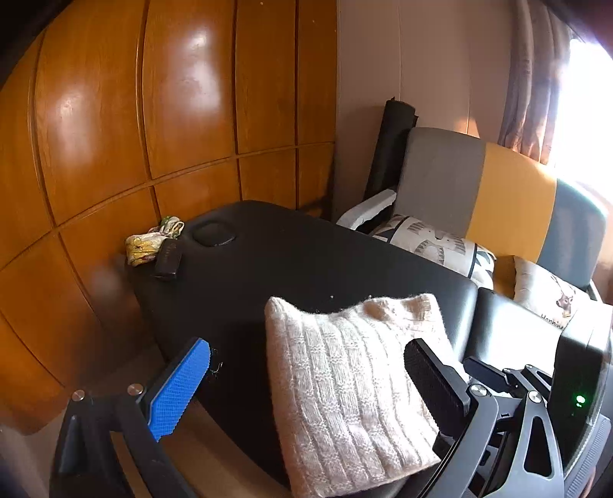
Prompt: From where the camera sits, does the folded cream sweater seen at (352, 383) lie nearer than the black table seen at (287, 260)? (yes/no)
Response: Yes

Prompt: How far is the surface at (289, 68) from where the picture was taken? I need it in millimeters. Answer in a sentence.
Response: In camera coordinates, the surface at (289, 68) has a depth of 863 mm.

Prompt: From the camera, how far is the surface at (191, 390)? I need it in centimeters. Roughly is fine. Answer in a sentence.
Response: In this image, the depth of the surface at (191, 390) is roughly 9 cm.

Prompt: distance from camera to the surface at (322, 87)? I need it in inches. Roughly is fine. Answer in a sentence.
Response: The camera is separated from the surface at (322, 87) by 43 in.

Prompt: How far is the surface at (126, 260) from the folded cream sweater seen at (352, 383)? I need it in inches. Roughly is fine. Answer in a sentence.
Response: The 3D distance between the surface at (126, 260) and the folded cream sweater seen at (352, 383) comes to 27 in.

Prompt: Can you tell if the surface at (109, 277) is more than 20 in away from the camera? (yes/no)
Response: Yes

